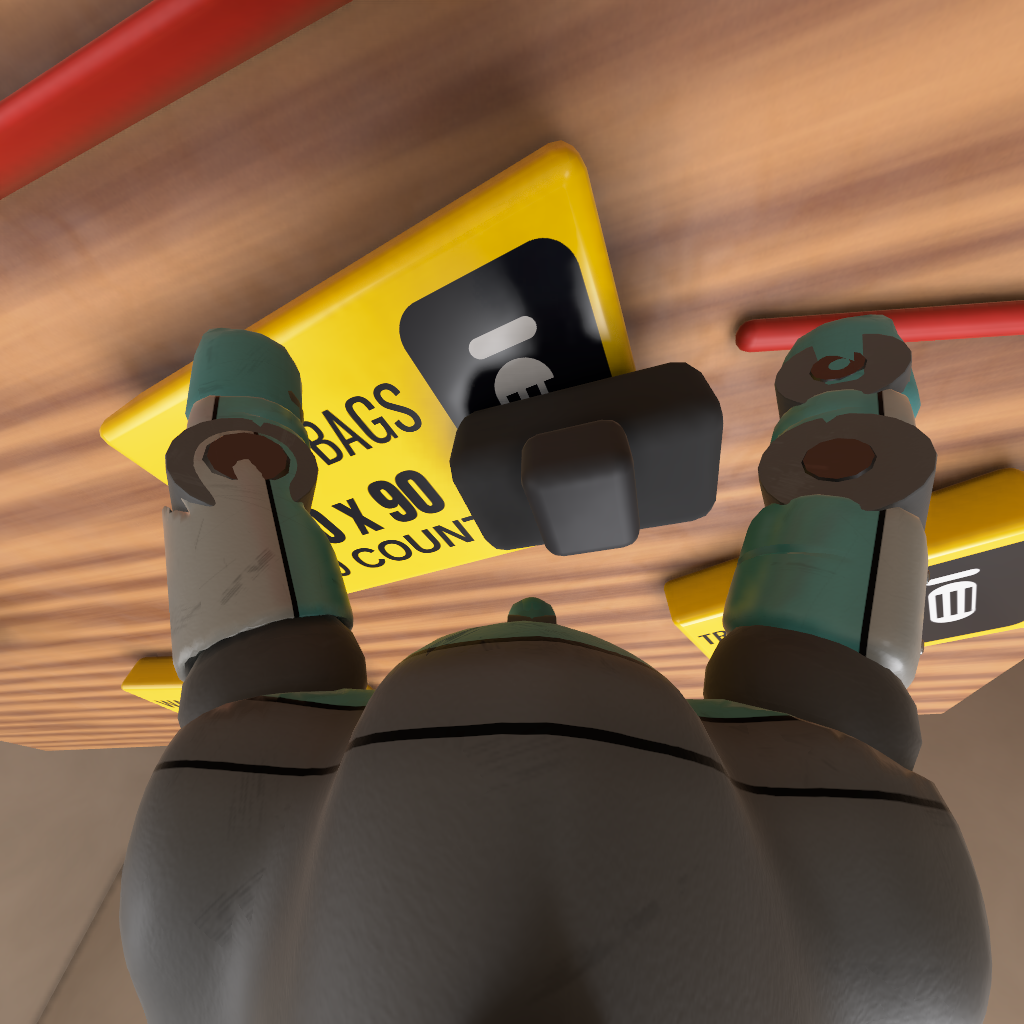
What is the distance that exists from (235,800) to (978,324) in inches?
12.99

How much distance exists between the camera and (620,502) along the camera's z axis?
5.41 inches

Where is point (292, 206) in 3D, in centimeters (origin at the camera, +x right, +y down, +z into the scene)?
(-10.4, -14.5, 18.5)

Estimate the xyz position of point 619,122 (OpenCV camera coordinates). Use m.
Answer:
(0.044, -0.160, 0.160)

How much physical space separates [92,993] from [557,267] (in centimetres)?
333.0

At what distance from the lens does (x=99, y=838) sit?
6.603 ft

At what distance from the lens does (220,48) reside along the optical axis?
5.25 inches

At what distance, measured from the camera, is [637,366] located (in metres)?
0.235

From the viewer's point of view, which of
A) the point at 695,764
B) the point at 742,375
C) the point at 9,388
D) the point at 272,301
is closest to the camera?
the point at 695,764

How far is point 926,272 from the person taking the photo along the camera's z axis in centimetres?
19.4

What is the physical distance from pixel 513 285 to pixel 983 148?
20.3cm

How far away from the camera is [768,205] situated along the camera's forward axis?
0.583 ft

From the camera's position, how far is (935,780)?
1.420 meters

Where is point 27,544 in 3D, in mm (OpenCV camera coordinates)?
(-490, 33, 394)

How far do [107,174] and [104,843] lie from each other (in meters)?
3.271

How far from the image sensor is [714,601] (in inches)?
13.71

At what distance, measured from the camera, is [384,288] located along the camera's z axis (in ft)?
0.536

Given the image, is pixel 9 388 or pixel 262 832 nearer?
pixel 262 832

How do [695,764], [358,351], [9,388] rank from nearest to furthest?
1. [695,764]
2. [358,351]
3. [9,388]

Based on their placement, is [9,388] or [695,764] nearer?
[695,764]

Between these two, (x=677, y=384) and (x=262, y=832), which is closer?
(x=262, y=832)

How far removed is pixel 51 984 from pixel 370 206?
346.4 cm

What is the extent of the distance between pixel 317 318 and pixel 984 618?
0.542m
